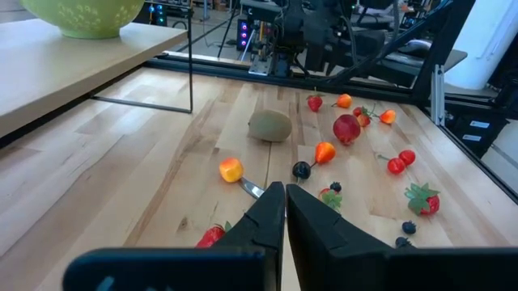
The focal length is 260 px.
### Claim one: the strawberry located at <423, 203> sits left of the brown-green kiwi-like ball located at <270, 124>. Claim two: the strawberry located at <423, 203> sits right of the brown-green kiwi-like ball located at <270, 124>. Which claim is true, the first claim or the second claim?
the second claim

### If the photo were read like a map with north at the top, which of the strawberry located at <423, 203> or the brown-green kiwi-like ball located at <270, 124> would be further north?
the brown-green kiwi-like ball

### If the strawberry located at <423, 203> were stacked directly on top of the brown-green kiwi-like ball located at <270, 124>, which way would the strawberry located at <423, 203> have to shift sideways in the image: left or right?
left

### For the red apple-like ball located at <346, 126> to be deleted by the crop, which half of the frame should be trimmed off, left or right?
right

